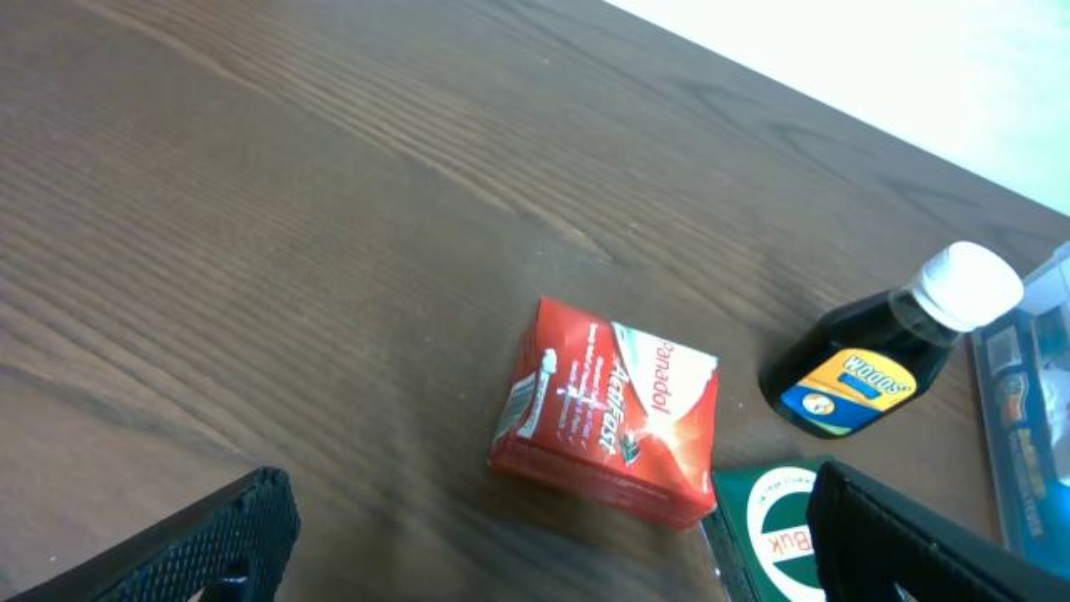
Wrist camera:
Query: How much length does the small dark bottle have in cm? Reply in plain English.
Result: About 11.4 centimeters.
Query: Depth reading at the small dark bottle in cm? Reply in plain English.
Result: The depth is 23.1 centimeters.
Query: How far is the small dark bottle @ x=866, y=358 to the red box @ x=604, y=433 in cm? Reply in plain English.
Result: Around 12.2 centimeters, point to point.
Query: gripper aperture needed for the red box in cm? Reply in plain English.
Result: Best guess: 8.5 centimeters.
